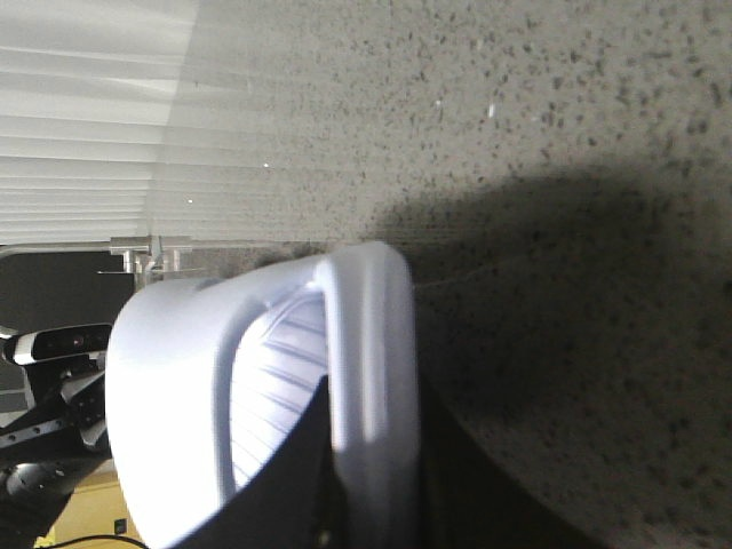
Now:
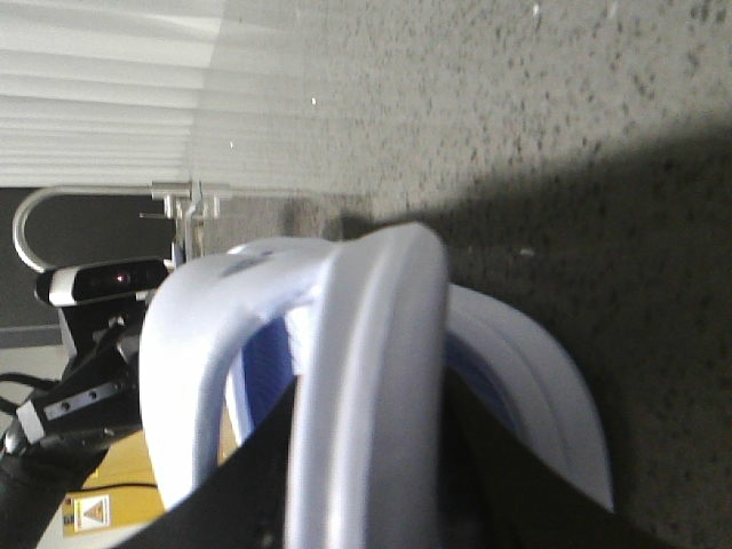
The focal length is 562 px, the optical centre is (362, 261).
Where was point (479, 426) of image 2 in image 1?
on the gripper
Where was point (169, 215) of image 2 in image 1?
[129, 270]
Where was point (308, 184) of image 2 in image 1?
[261, 234]
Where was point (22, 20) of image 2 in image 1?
out of view
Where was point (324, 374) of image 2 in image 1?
moved
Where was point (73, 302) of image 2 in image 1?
[33, 361]
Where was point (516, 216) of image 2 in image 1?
[431, 256]
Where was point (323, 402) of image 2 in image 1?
moved
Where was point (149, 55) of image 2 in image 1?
[107, 115]
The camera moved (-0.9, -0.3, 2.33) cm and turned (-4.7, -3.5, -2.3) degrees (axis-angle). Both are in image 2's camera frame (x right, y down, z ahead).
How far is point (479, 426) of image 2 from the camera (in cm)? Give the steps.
Match in image 1: it moves with the camera, so can't triangulate
Depth ≈ 8.8 cm
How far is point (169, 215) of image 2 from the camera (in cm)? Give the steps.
Match in image 1: (129, 270)
Lens distortion: small
Without the rotation = (129, 270) rotated by (4.7, 3.5, 2.3) degrees = (168, 216)
Disparity in x = 168 − 169 = -1 px, too small to triangulate
Depth ≈ 127.9 cm
